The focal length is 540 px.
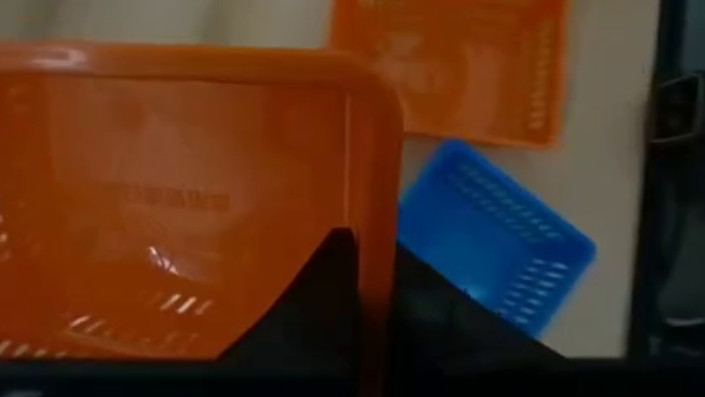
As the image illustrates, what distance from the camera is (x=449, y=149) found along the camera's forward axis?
346mm

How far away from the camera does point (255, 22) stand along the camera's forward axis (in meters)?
0.401

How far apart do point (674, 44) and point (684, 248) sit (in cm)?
15.5

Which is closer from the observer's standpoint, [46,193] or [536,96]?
[46,193]

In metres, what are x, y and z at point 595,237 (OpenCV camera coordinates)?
(0.175, 0.027, 0.408)

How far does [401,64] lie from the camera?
0.405 metres

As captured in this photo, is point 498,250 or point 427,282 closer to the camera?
point 427,282

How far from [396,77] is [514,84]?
8.8 centimetres

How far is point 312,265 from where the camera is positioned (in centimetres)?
8.8

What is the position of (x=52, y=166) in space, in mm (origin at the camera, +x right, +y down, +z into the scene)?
(-102, -11, 176)

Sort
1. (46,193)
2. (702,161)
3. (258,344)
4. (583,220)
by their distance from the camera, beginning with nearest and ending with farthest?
(258,344) < (46,193) < (702,161) < (583,220)

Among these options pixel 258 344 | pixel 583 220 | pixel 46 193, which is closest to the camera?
pixel 258 344

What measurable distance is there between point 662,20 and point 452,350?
45.4 cm

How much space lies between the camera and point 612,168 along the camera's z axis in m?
0.413

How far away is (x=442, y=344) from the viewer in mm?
66

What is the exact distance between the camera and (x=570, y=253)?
354 mm

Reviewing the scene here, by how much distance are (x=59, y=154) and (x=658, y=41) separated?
16.89 inches

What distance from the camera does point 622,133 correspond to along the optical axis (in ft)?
1.362

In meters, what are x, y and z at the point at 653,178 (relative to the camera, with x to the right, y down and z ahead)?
(0.219, -0.015, 0.410)

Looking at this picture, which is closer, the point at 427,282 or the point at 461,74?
the point at 427,282

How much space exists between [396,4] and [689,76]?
20.4cm

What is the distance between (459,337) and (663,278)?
15.77 inches

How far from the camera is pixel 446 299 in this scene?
77 mm
